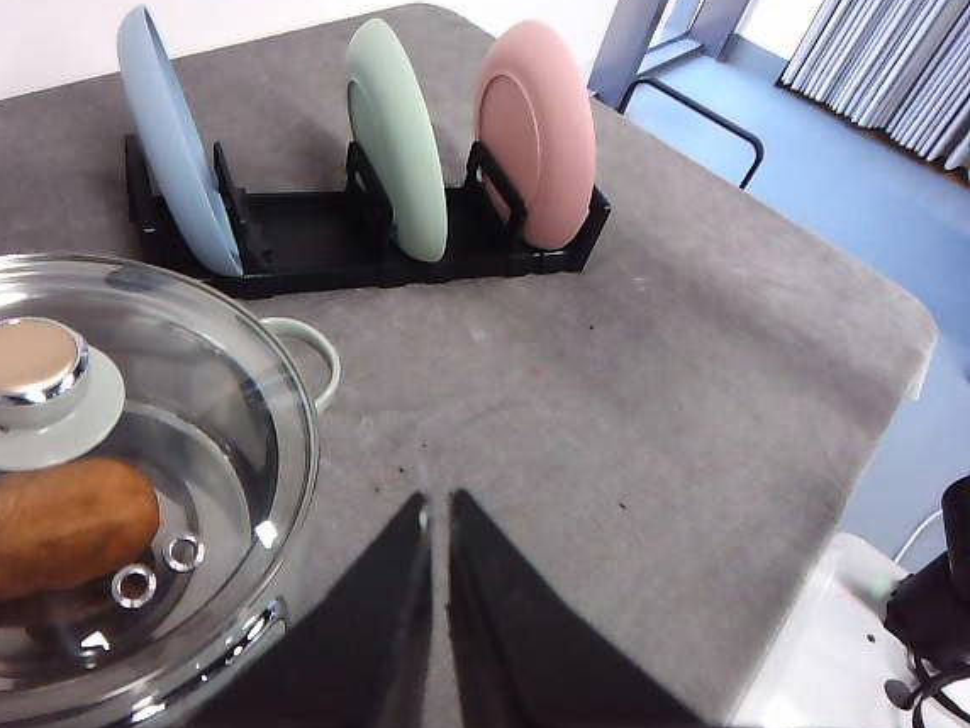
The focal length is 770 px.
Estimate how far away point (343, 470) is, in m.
0.535
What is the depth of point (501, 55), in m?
0.674
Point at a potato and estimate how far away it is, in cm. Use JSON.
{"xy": [51, 528], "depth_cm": 36.0}
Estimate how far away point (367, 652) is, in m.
0.081
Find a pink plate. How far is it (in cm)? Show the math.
Location: (535, 117)
Edge pixels: (497, 40), (583, 220)
Span in the image = sqrt((583 - 497)^2 + (220 - 40)^2) = 199 px
Actual span: about 17.5 cm
Depth = focal length * actual span / span in the image = 770 * 17.5 / 199 = 67.7 cm
